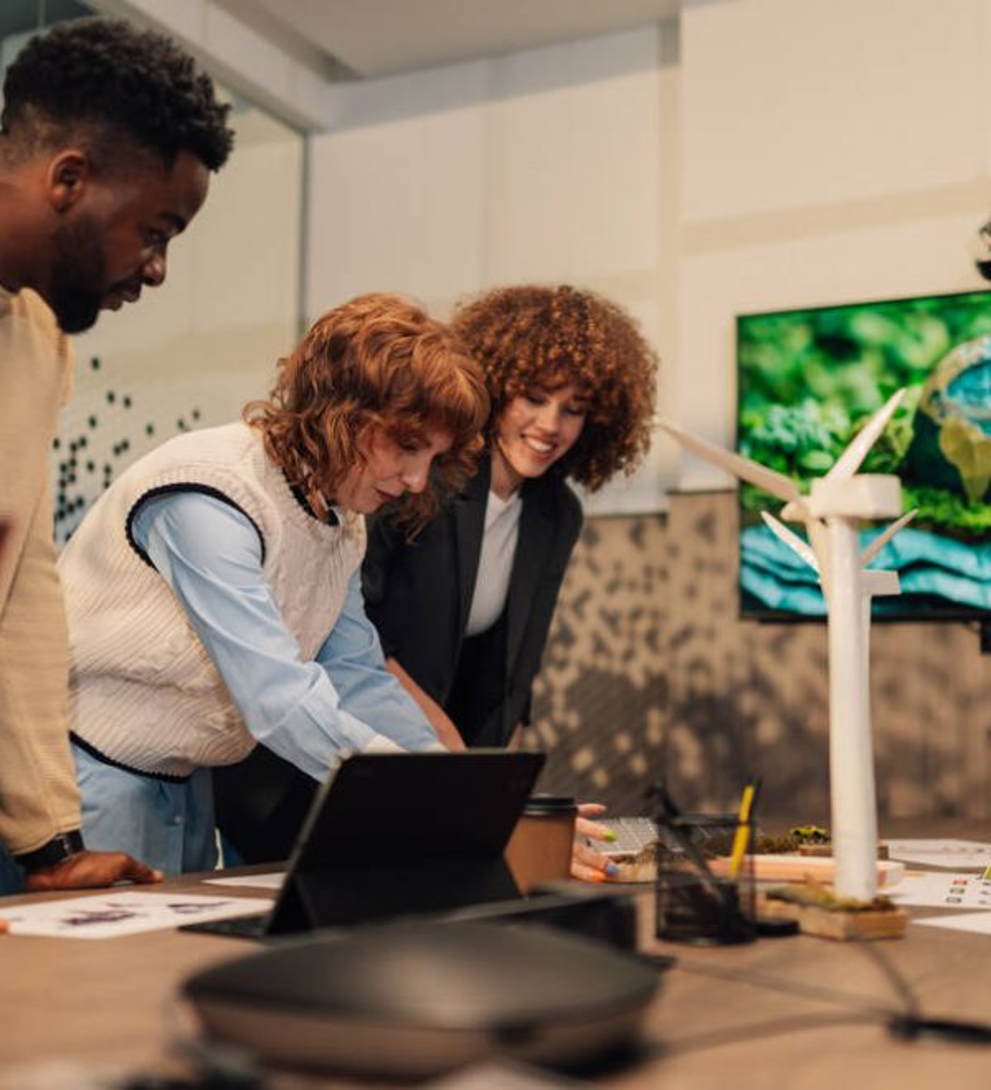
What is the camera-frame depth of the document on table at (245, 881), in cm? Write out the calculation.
Edge pixels: (203, 883), (285, 877)
Actual span across the line of sight ~ 7.9 cm
Apparent span = sqrt((285 - 203)**2 + (883 - 877)**2) = 82 px
Focal length ~ 1370 px
Depth = focal length * actual span / apparent span = 1370 * 7.9 / 82 = 132.0 cm
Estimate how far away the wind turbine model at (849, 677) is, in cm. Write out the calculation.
Edge pixels: (658, 422), (868, 901)
Actual span across the line of sight ~ 39.3 cm
Apparent span = sqrt((868 - 658)**2 + (901 - 422)**2) = 523 px
Depth = focal length * actual span / apparent span = 1370 * 39.3 / 523 = 102.9 cm
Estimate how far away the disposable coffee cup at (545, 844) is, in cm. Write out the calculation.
Edge pixels: (538, 795), (538, 888)
Actual span across the line of sight ~ 7.6 cm
Apparent span = 888 - 795 = 93 px
Depth = focal length * actual span / apparent span = 1370 * 7.6 / 93 = 112.0 cm
